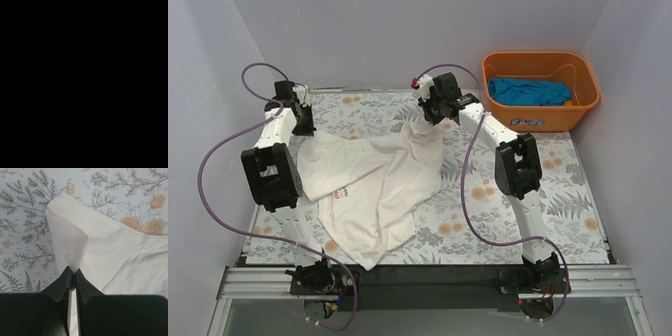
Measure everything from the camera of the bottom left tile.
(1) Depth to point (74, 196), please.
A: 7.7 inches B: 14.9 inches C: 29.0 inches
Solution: A
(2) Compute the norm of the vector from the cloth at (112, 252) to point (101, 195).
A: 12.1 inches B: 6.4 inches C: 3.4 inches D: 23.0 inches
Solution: C
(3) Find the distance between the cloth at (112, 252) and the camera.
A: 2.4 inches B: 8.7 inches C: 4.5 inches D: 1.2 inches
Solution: B
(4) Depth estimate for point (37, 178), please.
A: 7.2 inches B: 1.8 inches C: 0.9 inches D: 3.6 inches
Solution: A
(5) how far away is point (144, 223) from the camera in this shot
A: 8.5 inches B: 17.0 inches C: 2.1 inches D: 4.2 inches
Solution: A
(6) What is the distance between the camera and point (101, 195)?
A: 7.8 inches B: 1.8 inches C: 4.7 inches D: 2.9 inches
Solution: A
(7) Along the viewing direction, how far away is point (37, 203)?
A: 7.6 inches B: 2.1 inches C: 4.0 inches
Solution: A
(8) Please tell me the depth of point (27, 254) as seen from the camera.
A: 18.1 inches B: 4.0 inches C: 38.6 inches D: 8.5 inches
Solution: D
